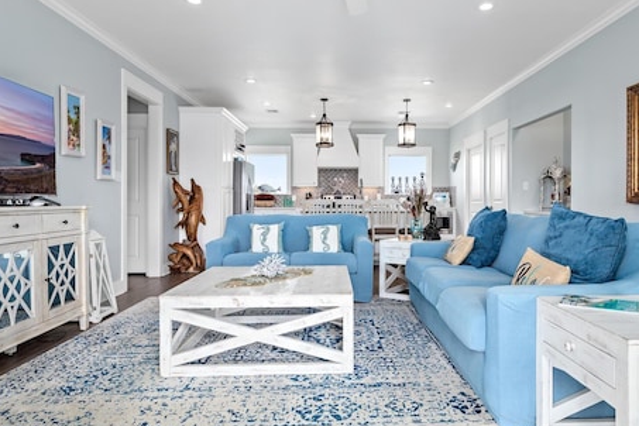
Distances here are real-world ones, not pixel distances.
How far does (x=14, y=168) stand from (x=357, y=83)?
4.10 metres

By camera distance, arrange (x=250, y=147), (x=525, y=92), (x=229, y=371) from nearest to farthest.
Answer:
1. (x=229, y=371)
2. (x=525, y=92)
3. (x=250, y=147)

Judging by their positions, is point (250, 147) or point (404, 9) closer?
point (404, 9)

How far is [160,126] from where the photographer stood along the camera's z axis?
602 centimetres

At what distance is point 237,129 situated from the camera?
24.9ft

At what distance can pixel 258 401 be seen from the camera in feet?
7.10

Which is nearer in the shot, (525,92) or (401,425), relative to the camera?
(401,425)

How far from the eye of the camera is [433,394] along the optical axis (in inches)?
84.7

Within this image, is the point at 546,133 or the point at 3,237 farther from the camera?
the point at 546,133

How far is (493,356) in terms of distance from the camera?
72.4 inches

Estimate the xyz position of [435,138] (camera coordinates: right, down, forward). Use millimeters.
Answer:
(2496, -1585, 8840)

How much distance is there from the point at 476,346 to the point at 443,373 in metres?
0.55

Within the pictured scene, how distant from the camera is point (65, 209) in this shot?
3.29 m

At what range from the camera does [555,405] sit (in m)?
1.75

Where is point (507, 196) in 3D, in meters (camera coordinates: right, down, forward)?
(2.79, -0.24, 6.01)

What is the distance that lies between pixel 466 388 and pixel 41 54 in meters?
4.03

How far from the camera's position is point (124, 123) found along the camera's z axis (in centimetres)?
496

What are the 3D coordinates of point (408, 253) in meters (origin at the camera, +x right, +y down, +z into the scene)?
(0.91, 0.41, 4.19)

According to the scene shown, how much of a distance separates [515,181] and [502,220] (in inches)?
105

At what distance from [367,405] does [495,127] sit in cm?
537

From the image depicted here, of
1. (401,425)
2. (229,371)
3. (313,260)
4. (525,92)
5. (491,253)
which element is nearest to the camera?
(401,425)

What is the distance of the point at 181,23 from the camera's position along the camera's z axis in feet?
13.4

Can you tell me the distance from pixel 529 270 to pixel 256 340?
64.7 inches
